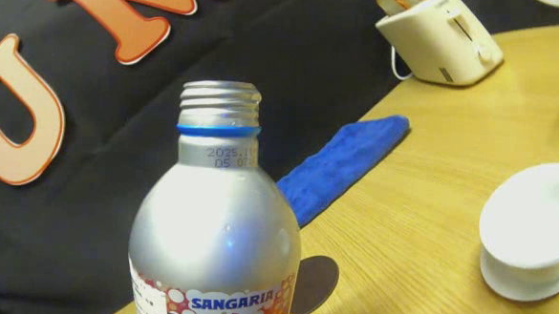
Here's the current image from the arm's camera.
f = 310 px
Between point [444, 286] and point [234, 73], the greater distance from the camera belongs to point [234, 73].
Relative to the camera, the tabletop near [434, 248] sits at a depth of 22 centimeters.
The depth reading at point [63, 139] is 45 centimeters.
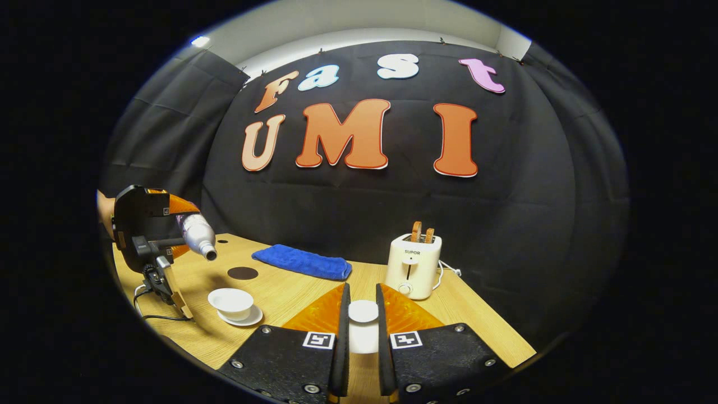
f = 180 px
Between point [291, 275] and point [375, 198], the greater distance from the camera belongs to point [375, 198].
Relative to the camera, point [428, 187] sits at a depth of 53 centimeters.
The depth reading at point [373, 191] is 59 centimeters.
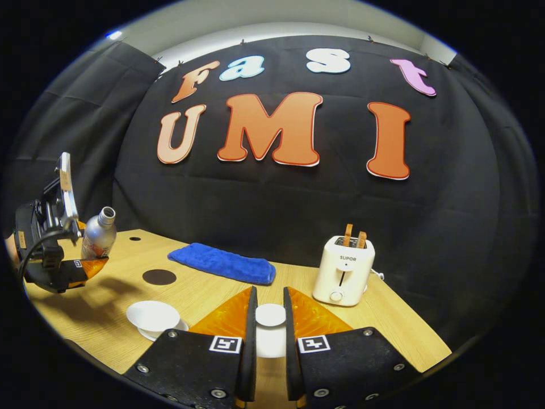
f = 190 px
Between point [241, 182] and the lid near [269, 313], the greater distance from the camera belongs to point [241, 182].
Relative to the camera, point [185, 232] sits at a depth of 71 centimeters.
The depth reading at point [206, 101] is 64 centimeters.
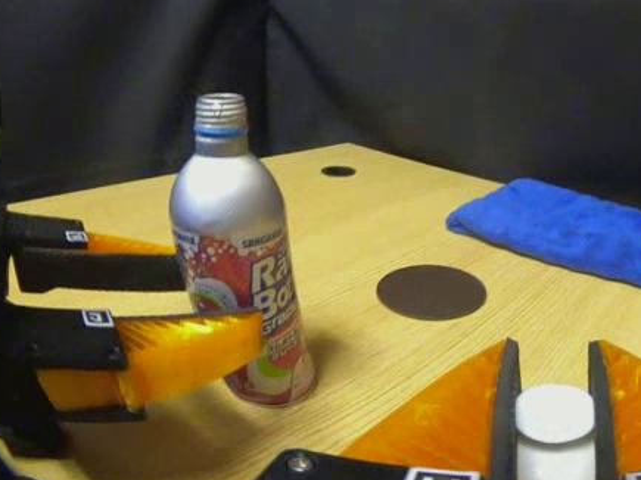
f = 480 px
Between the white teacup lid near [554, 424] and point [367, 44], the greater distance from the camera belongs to point [367, 44].
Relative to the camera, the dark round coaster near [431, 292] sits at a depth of 41 centimeters.
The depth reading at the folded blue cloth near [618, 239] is 42 centimeters.
